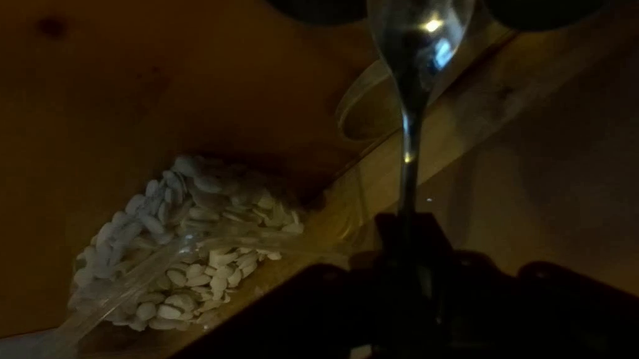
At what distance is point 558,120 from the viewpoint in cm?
22.9

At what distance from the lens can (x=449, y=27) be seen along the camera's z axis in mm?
141

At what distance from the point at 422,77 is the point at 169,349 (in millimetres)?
353

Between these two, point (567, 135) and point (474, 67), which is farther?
point (474, 67)

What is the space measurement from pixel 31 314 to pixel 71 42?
0.971ft

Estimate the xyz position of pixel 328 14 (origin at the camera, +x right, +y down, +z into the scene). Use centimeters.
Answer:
(0.3, -6.1, 16.9)

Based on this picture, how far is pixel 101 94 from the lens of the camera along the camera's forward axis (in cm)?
20.6

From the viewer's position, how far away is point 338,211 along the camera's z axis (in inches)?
12.95

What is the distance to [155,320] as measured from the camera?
0.348 metres

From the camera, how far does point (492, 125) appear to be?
253 mm

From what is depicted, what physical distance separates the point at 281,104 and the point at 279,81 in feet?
0.061

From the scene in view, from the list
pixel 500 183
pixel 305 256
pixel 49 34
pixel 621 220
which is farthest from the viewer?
pixel 305 256

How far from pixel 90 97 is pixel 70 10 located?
0.047 metres

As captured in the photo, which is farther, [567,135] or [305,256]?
[305,256]

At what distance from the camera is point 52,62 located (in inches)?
7.21

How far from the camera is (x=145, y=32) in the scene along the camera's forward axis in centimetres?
18.6

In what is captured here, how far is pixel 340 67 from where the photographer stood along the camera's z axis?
0.242 meters

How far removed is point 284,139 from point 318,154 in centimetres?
3.4

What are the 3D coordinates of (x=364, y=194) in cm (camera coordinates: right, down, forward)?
(3.1, 1.1, 31.3)

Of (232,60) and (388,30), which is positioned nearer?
(388,30)

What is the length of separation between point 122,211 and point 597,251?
26.7 cm

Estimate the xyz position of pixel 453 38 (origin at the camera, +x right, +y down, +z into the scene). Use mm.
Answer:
(42, -44, 142)

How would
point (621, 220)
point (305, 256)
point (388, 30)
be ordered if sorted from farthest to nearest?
point (305, 256) → point (621, 220) → point (388, 30)
